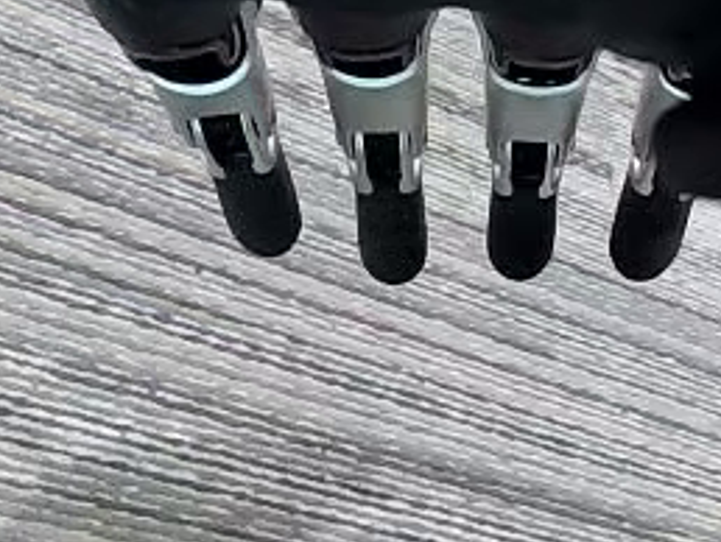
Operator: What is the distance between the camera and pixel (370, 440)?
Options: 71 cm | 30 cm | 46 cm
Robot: 30 cm
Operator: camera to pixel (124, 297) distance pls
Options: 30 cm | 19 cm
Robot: 30 cm
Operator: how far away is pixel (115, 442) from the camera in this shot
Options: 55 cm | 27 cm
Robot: 27 cm
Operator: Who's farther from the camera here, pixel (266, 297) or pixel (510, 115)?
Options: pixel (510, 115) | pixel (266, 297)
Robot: pixel (266, 297)
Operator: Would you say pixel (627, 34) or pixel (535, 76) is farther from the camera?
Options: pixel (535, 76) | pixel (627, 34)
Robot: pixel (535, 76)
